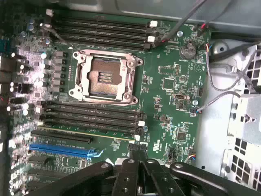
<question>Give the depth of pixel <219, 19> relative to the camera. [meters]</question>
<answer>0.222 m</answer>
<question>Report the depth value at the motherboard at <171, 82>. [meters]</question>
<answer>0.242 m</answer>
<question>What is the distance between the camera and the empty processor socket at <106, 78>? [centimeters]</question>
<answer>24.1 cm</answer>
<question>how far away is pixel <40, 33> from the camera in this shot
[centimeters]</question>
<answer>23.9 cm</answer>
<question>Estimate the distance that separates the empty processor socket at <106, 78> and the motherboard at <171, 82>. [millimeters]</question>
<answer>98 mm</answer>
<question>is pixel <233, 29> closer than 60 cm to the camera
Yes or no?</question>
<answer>Yes</answer>
